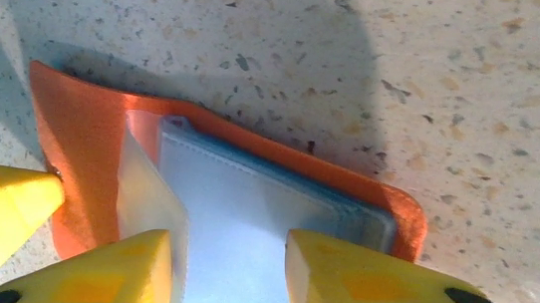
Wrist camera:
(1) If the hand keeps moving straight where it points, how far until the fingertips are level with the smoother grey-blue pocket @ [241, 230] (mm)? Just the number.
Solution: 13
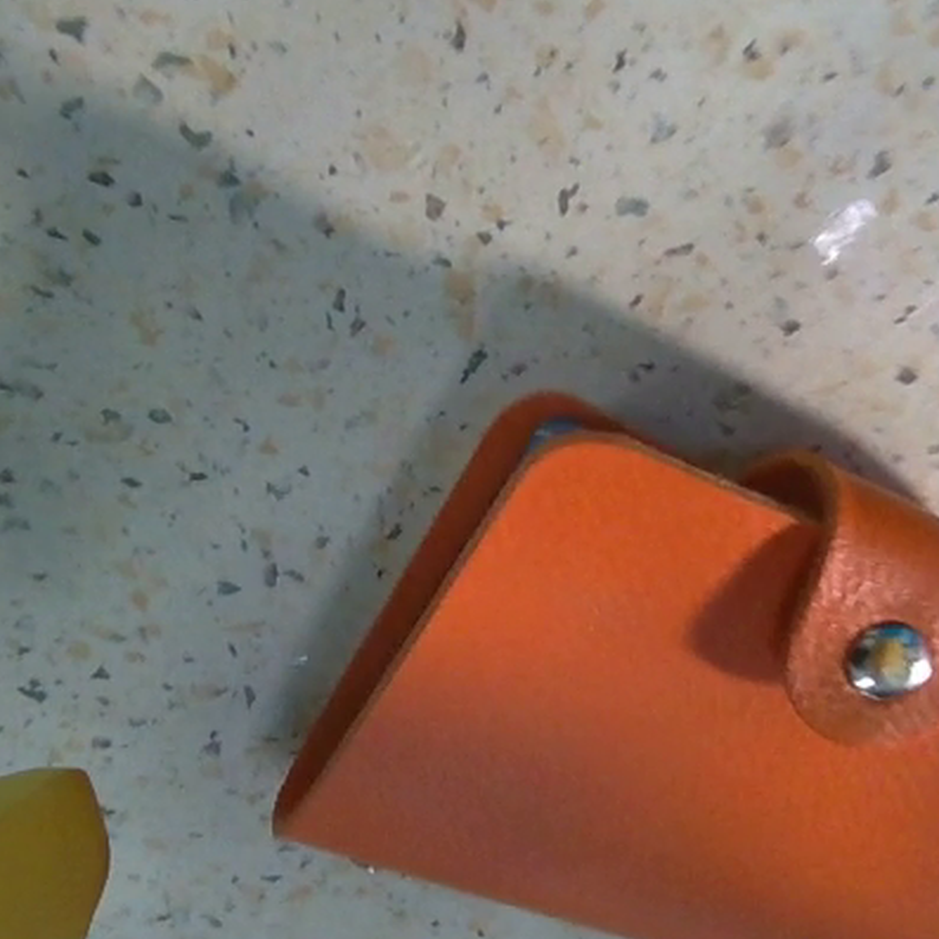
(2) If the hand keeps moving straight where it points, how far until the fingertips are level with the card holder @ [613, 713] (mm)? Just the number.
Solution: 21
